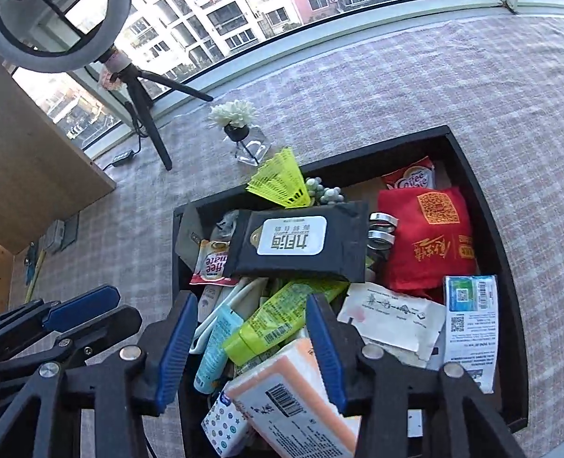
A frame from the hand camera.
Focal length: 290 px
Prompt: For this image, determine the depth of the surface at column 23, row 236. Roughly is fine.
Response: The distance from the camera to the surface at column 23, row 236 is 53 centimeters.

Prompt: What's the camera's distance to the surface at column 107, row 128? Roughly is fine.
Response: The z-distance from the camera to the surface at column 107, row 128 is 52 centimeters.

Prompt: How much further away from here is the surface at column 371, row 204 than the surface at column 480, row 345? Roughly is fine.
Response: The depth offset of the surface at column 371, row 204 relative to the surface at column 480, row 345 is 12 centimeters.

